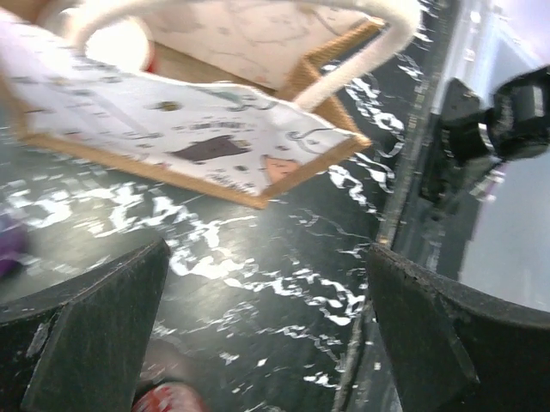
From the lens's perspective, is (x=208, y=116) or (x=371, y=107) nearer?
(x=208, y=116)

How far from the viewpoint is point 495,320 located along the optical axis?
0.067m

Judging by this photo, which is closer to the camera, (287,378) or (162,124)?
(162,124)

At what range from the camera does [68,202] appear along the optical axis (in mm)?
273

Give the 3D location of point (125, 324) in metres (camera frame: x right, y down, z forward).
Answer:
(-0.046, 0.037, 0.108)

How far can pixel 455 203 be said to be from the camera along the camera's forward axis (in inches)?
18.12

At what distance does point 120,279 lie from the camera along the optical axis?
104 millimetres

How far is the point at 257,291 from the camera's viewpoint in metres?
0.331

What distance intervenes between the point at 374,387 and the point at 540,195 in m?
0.444

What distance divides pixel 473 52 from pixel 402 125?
22.2 cm

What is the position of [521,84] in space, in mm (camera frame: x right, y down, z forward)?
(284, -139, 374)

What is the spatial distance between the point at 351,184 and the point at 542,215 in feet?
1.297

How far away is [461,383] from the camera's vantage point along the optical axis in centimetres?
7.5

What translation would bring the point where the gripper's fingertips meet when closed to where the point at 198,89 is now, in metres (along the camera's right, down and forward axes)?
(-0.035, -0.080, 0.024)

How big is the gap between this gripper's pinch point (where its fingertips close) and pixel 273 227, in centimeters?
19.8

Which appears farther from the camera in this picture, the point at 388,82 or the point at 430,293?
the point at 388,82

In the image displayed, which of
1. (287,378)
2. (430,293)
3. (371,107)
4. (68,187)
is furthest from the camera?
(371,107)

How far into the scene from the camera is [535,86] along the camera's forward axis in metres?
0.362

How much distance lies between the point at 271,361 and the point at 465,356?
0.928 ft

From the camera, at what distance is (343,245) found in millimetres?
380

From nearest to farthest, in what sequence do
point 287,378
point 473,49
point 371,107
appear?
point 287,378
point 371,107
point 473,49

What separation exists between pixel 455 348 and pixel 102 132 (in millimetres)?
239

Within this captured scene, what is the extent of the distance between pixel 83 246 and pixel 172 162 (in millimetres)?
100

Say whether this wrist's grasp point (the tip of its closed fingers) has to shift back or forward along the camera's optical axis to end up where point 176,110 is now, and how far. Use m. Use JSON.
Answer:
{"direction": "forward", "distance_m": 0.044}

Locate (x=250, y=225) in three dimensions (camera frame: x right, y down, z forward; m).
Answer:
(-0.018, 0.017, 0.337)

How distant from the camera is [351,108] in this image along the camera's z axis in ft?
1.346

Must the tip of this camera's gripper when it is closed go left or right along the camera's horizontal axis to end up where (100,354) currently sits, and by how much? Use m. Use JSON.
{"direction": "left", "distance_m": 0.045}
